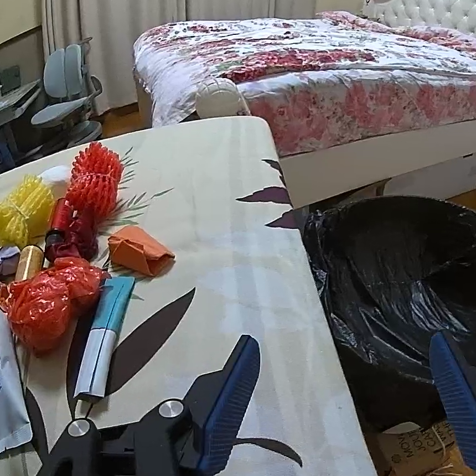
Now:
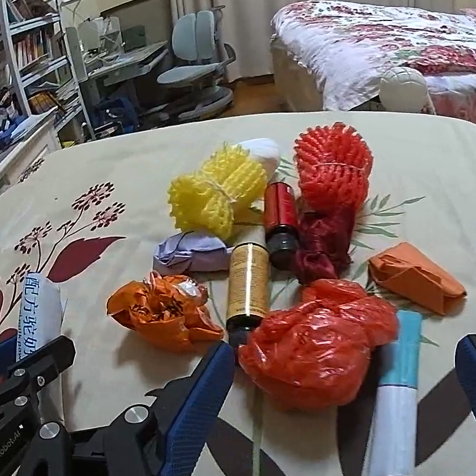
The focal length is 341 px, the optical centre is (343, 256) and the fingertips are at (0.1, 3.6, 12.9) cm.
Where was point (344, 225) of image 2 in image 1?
[86, 220]
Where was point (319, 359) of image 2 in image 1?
[31, 303]
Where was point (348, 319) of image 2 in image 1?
[58, 279]
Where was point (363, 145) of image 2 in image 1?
[109, 156]
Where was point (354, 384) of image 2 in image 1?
[56, 321]
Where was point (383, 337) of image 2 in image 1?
[82, 291]
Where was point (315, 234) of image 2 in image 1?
[72, 231]
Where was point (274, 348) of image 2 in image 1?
[12, 303]
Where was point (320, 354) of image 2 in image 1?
[33, 301]
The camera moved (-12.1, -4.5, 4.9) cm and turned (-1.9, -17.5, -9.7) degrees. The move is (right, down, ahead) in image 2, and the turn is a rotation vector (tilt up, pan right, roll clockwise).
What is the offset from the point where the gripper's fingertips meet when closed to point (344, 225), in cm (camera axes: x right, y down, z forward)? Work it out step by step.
In image 1: (86, 220)
Lens distortion: too large to triangulate
Estimated depth ≈ 21.0 cm
Right of the camera = (x − centre x) × depth ÷ focal length = (344 − 343) × 21.0 ÷ 341 = 0.1 cm
Down from the camera = (y − centre y) × depth ÷ focal length = (225 − 256) × 21.0 ÷ 341 = -1.9 cm
Offset = (right, down, depth) − fingertips = (0.1, -1.9, 21.0) − (0.1, 3.6, 12.9) = (0.0, -5.5, 8.1) cm
Between the fingers? no
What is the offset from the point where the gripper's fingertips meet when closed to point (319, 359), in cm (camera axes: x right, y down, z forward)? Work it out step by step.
In image 1: (31, 303)
Lens distortion: too large to triangulate
Estimated depth ≈ 12.9 cm
Right of the camera = (x − centre x) × depth ÷ focal length = (319 − 343) × 12.9 ÷ 341 = -0.9 cm
Down from the camera = (y − centre y) × depth ÷ focal length = (359 − 256) × 12.9 ÷ 341 = 3.9 cm
Offset = (right, down, depth) − fingertips = (-0.9, 3.9, 12.9) − (0.1, 3.6, 12.9) = (-1.0, 0.3, 0.0) cm
Between the fingers? yes
